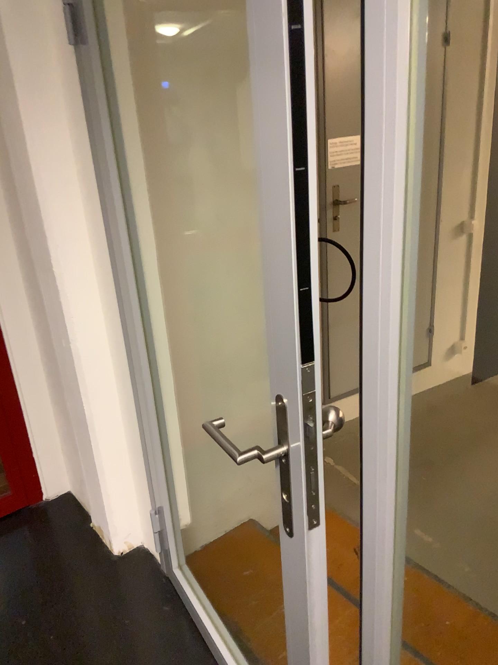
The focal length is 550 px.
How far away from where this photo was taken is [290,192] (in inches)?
30.4

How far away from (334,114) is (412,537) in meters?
2.03

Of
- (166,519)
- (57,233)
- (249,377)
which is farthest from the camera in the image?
(249,377)

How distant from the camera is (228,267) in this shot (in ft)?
6.45

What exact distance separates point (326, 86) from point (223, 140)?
1112 millimetres

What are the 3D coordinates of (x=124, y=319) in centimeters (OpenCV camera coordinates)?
(-38, -2, 168)

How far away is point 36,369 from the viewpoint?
7.59 ft

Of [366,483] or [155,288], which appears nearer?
[366,483]

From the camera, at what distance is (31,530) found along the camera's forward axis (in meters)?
2.33

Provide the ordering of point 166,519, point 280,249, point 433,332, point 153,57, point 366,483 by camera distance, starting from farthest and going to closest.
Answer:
point 433,332, point 166,519, point 153,57, point 366,483, point 280,249

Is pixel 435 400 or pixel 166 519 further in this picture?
pixel 435 400

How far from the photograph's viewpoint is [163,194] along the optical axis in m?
1.73

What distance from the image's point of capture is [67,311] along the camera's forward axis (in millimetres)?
1853

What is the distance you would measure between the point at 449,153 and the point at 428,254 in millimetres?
596

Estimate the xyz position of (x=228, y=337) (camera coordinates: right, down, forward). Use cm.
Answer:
(-7, 5, 204)

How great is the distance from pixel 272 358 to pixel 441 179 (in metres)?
2.75

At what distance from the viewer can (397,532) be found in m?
1.01

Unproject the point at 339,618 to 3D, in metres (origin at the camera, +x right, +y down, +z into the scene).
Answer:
(0.31, 0.97, 1.83)

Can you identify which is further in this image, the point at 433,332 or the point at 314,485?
the point at 433,332

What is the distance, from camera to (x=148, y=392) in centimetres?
177

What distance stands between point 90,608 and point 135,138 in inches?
62.8

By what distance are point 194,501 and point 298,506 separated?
1279mm

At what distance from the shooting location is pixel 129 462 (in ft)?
6.67
